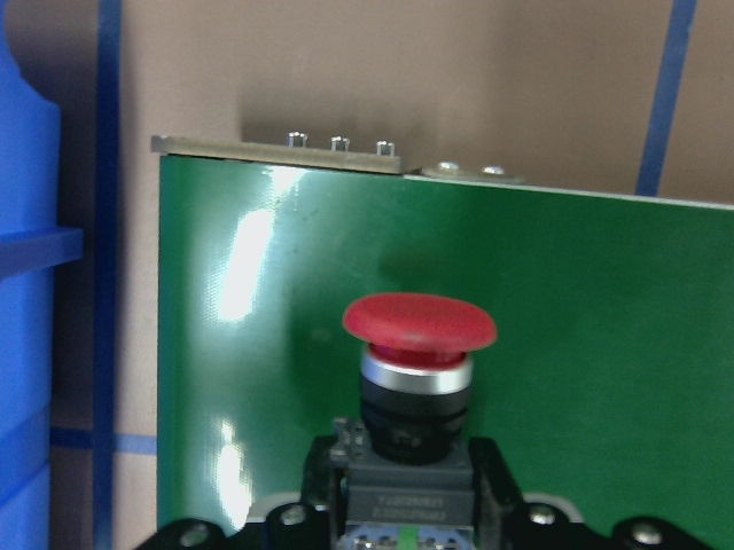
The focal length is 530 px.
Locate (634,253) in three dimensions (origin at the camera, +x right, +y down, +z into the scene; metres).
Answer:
(0.087, -0.008, 0.175)

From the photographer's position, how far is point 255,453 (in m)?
0.189

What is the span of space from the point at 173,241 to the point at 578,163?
172 mm

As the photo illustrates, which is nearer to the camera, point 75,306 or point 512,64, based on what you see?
point 512,64

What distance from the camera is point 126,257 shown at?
24.5 centimetres

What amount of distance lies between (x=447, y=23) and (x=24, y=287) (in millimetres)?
206

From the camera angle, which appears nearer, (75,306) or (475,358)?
(475,358)

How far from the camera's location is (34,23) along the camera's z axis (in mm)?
225

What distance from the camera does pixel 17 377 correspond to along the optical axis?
0.732 ft

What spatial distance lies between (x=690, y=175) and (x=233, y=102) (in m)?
0.204

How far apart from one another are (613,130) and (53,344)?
0.275 meters

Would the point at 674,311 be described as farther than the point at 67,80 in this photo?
No

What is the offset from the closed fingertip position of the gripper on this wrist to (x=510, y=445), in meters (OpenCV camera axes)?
(0.037, 0.002, 0.028)

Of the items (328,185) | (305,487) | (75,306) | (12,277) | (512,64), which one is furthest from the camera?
(75,306)

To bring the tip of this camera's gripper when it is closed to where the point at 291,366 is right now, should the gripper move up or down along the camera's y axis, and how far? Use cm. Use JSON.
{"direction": "up", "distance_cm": 2.7}

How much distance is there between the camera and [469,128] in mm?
232

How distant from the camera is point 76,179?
238 mm

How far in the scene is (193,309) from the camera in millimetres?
179

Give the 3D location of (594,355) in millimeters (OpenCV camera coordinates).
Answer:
(77, 27, 182)

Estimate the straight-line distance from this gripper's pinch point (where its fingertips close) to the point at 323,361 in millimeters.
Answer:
46

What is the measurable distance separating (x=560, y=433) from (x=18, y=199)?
0.221m

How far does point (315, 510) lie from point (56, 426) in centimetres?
20.5

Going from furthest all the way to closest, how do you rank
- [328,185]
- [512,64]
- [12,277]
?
1. [512,64]
2. [12,277]
3. [328,185]

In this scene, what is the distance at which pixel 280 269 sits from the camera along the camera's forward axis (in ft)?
0.579

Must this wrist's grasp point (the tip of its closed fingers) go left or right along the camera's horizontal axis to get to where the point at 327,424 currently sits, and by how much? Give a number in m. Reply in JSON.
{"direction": "left", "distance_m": 0.027}

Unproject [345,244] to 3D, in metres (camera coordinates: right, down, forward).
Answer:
(-0.008, -0.011, 0.175)

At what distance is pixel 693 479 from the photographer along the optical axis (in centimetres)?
18.9
